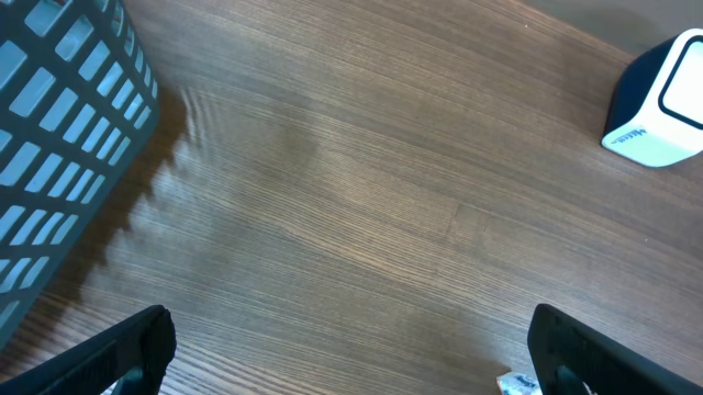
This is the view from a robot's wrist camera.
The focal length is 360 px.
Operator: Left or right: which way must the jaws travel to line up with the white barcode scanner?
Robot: Right.
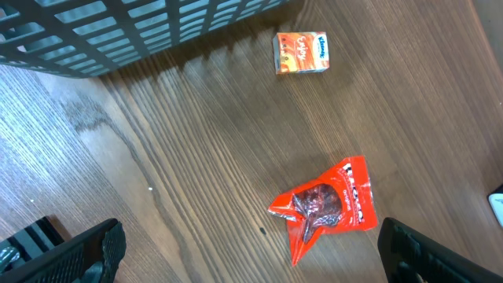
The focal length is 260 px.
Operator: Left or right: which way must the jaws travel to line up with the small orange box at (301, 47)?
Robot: Right.
